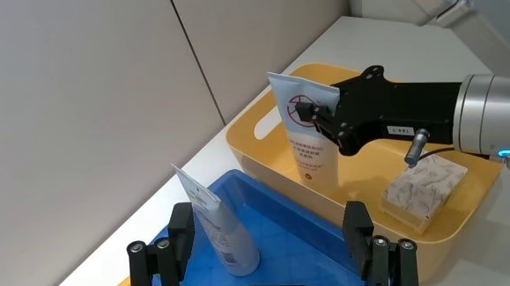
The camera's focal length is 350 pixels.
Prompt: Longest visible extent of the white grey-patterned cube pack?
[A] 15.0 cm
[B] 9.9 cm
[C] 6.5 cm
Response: [B] 9.9 cm

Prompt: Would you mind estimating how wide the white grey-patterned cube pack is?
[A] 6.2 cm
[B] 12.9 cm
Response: [A] 6.2 cm

